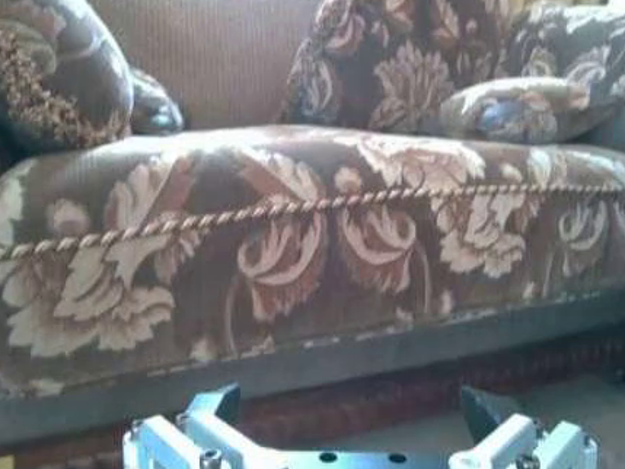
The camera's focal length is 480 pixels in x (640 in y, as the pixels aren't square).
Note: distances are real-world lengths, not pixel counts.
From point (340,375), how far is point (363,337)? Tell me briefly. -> The Euclidean distance from point (340,375) to point (363,337) measures 13.6 cm.
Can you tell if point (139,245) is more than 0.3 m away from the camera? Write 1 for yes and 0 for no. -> 1
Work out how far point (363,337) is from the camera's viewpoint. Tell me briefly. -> Measured from the camera, point (363,337) is 74.4 cm away.
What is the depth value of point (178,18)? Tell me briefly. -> Measured from the camera, point (178,18) is 141.9 cm away.
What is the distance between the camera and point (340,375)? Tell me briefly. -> In camera coordinates, point (340,375) has a depth of 85.7 cm.
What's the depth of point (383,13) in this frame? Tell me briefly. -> Looking through the camera, point (383,13) is about 137.3 cm away.
